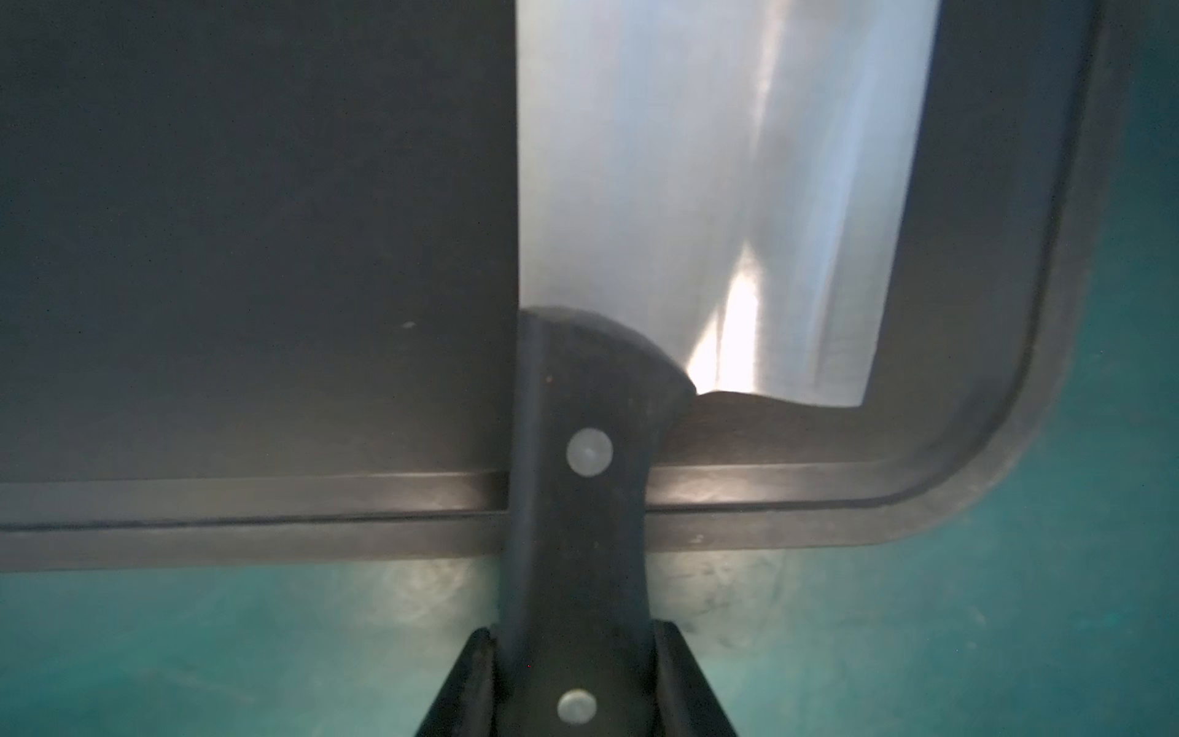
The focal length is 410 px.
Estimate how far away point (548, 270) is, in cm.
8.2
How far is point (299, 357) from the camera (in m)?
0.092
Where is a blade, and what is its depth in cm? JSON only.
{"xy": [718, 126], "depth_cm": 8.0}
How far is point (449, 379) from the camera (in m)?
0.094
